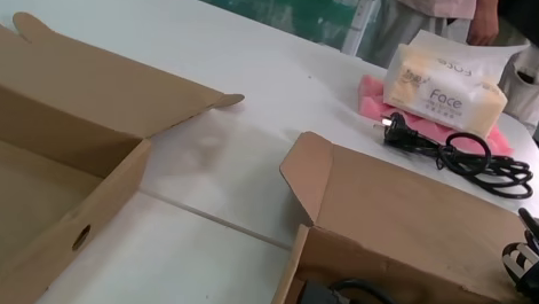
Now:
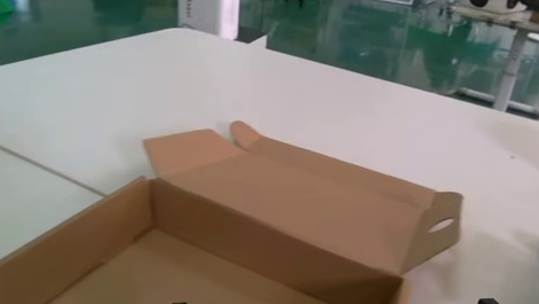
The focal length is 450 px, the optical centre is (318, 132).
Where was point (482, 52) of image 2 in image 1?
[345, 14]
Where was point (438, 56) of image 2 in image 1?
[305, 13]
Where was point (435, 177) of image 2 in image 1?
[229, 84]
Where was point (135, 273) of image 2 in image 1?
out of view
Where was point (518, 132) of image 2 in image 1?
[324, 60]
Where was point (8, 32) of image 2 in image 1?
out of view
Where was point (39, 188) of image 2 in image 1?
out of view
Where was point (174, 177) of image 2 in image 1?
out of view
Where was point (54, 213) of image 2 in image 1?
out of view
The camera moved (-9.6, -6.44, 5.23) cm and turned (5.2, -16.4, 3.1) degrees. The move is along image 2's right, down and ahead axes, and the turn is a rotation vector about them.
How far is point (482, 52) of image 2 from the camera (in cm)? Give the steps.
Match in image 1: (345, 14)
Lens distortion: small
With the camera's turn undone = (345, 14) rotated by (-5.2, 16.4, -3.1) degrees = (473, 47)
Shift in x = 473 - 482 = -9 px, too small to triangulate
Depth ≈ 487.3 cm
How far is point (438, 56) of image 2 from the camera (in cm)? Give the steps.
Match in image 1: (305, 13)
Lens distortion: small
With the camera's turn undone = (305, 13) rotated by (-5.2, 16.4, -3.1) degrees = (430, 50)
Shift in x = 430 - 438 = -8 px, too small to triangulate
Depth ≈ 450.7 cm
